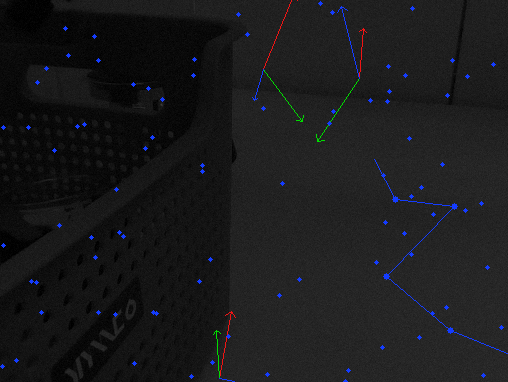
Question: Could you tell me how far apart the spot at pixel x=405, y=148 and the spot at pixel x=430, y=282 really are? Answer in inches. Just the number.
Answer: 10.4

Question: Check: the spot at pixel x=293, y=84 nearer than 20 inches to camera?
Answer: no

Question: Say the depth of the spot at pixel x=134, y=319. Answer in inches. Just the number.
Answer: 9.7

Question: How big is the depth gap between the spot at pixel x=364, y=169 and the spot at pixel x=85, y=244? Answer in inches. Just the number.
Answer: 16.1

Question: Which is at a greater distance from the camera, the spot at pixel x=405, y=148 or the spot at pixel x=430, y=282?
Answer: spot at pixel x=405, y=148

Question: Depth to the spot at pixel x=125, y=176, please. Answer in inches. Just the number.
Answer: 16.3

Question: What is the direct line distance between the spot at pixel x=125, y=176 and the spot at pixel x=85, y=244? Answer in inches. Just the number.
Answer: 8.3

